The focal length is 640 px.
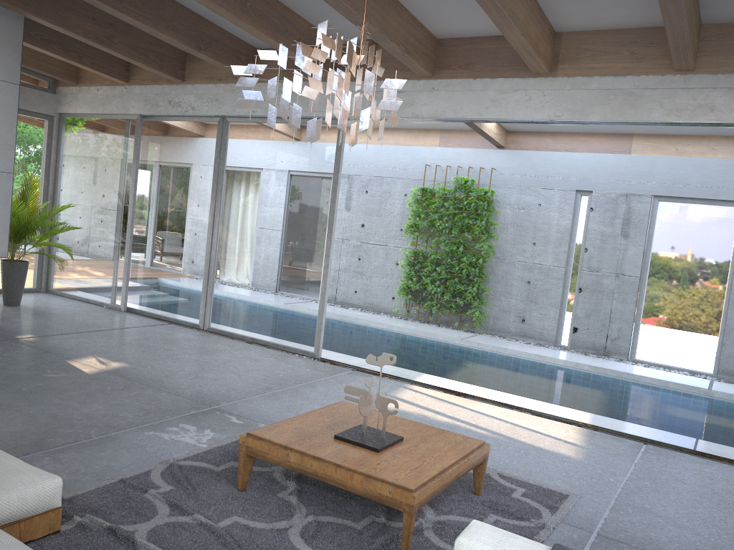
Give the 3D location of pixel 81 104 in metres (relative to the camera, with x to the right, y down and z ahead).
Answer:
(-4.16, -2.49, 9.26)

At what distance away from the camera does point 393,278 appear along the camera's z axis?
1150cm

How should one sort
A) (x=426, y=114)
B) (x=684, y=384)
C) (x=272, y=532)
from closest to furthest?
(x=272, y=532) → (x=426, y=114) → (x=684, y=384)

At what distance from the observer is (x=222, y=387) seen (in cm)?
568

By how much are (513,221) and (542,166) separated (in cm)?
98

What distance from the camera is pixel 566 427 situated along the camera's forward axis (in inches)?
223

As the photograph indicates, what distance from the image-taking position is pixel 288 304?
753 cm

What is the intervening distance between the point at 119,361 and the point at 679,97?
18.3 ft

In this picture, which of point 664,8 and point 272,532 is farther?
point 664,8

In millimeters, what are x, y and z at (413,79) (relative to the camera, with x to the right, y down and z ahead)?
(479, -1992, 6481)

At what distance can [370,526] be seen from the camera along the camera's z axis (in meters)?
3.37

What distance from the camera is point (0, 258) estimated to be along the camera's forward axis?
9.21 m

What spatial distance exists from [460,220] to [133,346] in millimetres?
5776

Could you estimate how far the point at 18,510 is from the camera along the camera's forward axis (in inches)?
108

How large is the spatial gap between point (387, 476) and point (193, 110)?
20.6ft

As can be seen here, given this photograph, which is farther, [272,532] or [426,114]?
[426,114]

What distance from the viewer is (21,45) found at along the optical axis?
6943mm

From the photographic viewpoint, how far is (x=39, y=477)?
2877mm

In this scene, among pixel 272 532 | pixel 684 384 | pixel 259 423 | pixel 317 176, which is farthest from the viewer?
pixel 684 384

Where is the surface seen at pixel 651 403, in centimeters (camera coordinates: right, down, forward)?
(325, 147, 725)

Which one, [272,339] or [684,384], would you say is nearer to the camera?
[272,339]

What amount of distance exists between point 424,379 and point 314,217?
222cm

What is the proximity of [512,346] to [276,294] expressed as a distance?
3971 mm
